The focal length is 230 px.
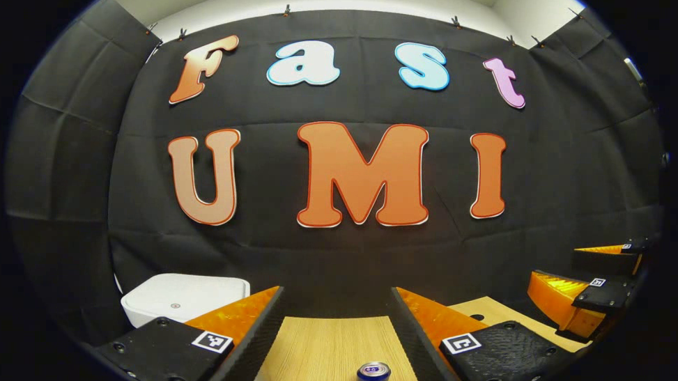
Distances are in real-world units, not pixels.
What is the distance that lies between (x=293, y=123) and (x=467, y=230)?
671mm

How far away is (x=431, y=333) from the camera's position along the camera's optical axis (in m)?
0.084

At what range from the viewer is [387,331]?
59.2 centimetres

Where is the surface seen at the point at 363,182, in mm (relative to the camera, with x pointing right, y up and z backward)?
(68, 24, -616)

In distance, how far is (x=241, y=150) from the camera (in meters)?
0.629

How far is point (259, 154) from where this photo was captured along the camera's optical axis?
2.065 ft

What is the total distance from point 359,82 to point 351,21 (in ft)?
1.259

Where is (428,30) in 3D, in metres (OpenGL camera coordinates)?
(0.393, 0.772, -0.662)

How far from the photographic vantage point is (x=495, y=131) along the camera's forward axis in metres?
0.633

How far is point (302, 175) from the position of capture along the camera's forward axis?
2.065 ft

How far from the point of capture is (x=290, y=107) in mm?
642

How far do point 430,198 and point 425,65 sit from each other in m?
0.540

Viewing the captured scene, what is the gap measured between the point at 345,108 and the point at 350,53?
0.872 feet

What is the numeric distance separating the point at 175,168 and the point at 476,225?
3.467 ft

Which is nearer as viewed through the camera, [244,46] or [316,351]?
[316,351]

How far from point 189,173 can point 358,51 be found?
766 millimetres

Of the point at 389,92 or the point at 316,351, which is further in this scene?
the point at 389,92

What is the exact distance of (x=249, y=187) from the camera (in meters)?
0.630

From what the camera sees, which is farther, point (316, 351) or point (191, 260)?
point (191, 260)

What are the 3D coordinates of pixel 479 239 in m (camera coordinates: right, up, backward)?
(0.480, -0.192, -0.636)

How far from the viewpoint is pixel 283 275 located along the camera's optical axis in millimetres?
640
